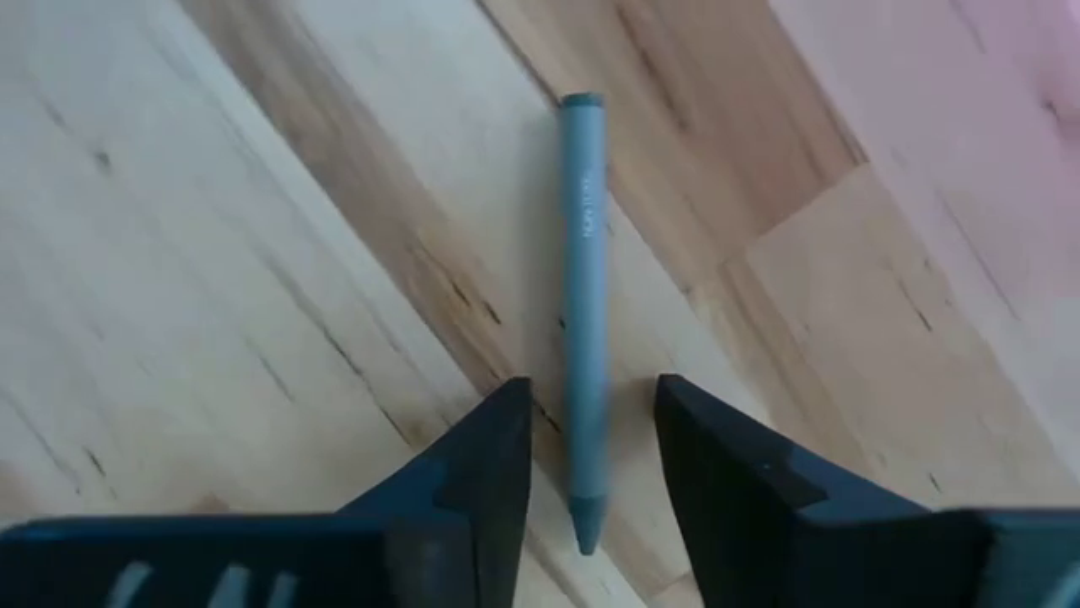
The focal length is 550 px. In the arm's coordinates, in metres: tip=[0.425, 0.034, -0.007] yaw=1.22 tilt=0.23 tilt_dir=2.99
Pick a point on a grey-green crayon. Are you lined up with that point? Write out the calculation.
Grey-green crayon: at (581, 289)
Where the gripper would land: (603, 399)
Error right in the picture ~ -0.005 m
Error up in the picture ~ 0.023 m
Picture right, in the arm's axes = (cos(yaw), sin(yaw)) = (cos(1.22), sin(1.22)) = (0.344, 0.939)
Picture up, in the arm's axes = (-sin(yaw), cos(yaw)) = (-0.939, 0.344)
Move = error right * picture right + error up * picture up = -0.005 * (0.344, 0.939) + 0.023 * (-0.939, 0.344) = (-0.023, 0.003) m
Goal = tip + move = (0.425, 0.034) + (-0.023, 0.003) = (0.402, 0.037) m
Distance to move = sqrt((-0.023)**2 + 0.003**2) = 0.023 m
Lined up (within 0.02 m)? 0.023 >= 0.02, so no
